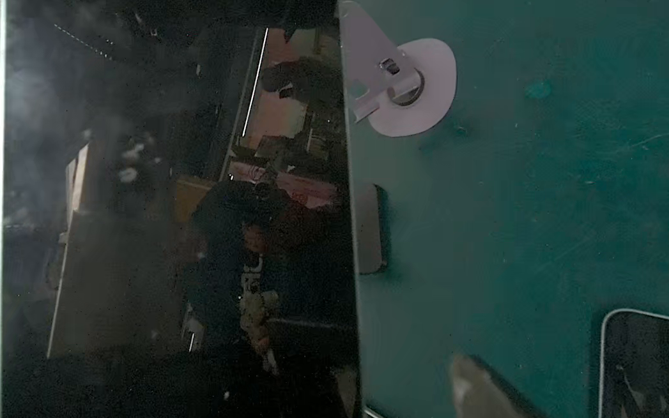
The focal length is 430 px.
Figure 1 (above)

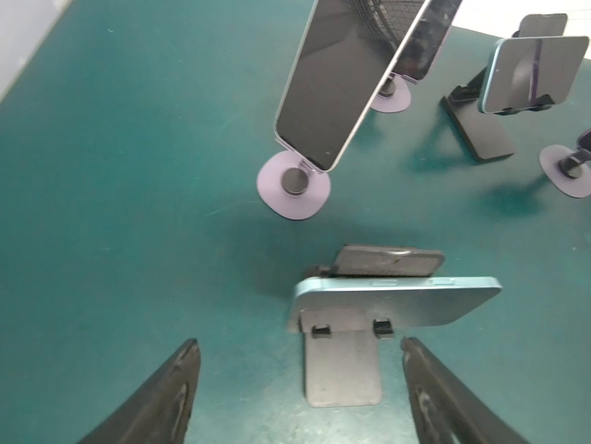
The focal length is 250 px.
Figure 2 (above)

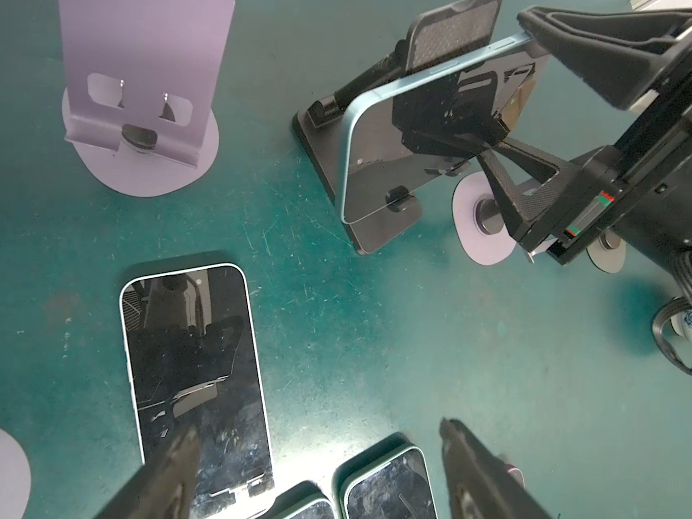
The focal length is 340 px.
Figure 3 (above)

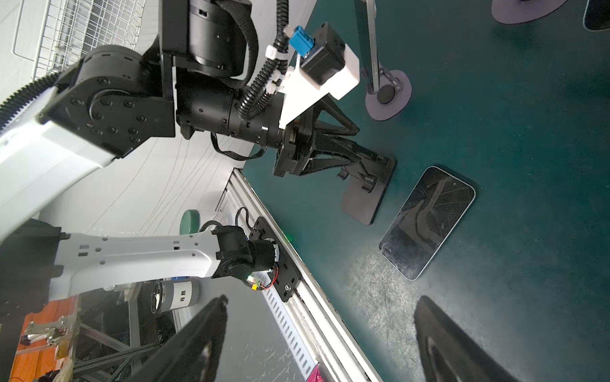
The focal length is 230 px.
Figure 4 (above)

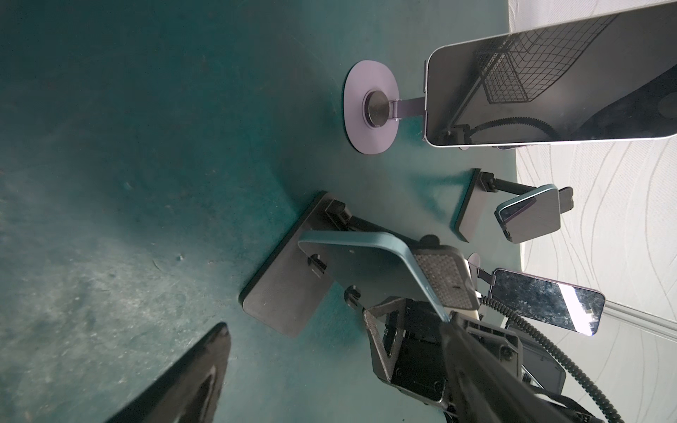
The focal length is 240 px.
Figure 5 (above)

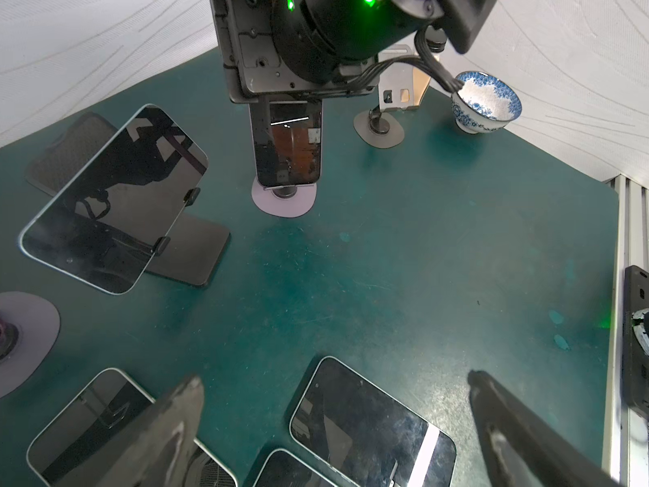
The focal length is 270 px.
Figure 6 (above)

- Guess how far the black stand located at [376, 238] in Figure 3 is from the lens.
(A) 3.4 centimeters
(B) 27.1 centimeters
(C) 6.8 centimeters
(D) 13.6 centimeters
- (B)
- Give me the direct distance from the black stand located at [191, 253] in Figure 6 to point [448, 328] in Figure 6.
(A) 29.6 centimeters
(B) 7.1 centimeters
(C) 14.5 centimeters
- (A)
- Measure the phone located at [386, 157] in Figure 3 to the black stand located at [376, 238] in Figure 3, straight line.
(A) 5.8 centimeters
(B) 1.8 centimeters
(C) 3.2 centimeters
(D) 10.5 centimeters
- (D)
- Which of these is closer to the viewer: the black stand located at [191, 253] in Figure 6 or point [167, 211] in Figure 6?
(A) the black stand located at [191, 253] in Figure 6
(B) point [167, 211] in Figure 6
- (B)
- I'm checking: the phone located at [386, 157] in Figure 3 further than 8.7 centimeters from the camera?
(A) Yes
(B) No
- (A)
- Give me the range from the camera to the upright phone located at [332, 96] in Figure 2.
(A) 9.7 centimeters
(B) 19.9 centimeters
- (B)
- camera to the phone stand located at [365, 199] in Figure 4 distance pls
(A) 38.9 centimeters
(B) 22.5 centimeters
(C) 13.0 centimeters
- (A)
